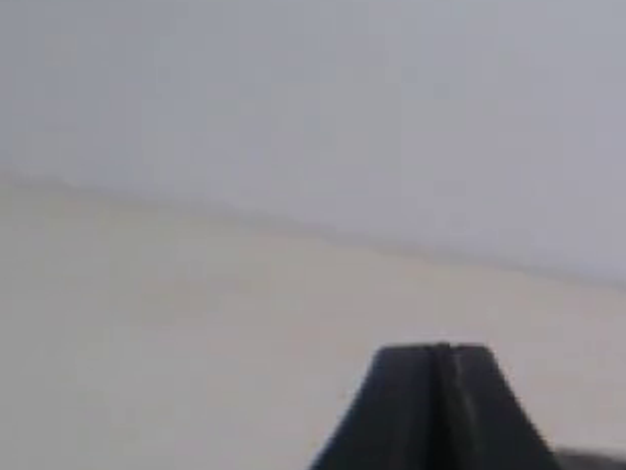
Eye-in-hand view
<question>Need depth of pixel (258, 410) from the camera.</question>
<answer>approximately 20.7 inches</answer>
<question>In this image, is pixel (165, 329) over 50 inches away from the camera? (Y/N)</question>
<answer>N</answer>
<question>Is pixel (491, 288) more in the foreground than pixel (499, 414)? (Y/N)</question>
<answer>N</answer>
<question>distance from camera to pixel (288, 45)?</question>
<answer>approximately 26.2 inches</answer>
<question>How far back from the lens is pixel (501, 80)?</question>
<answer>approximately 25.4 inches</answer>
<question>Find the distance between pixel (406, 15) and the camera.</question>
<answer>approximately 25.1 inches</answer>
